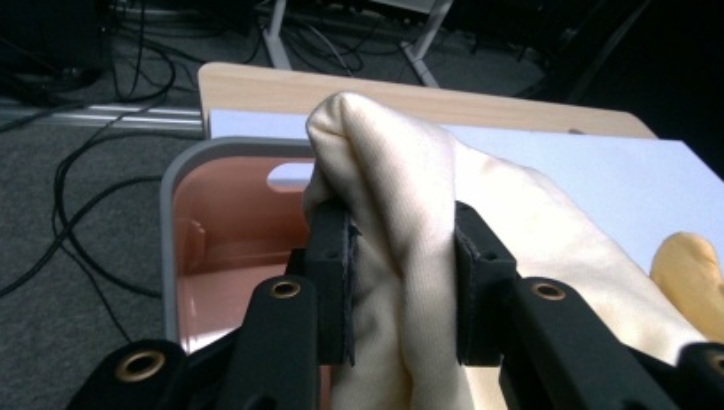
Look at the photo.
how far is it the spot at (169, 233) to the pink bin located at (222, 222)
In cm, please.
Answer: ~7.6 cm
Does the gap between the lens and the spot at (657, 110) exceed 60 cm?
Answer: yes
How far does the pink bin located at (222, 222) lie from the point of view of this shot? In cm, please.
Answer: ~22.8 cm
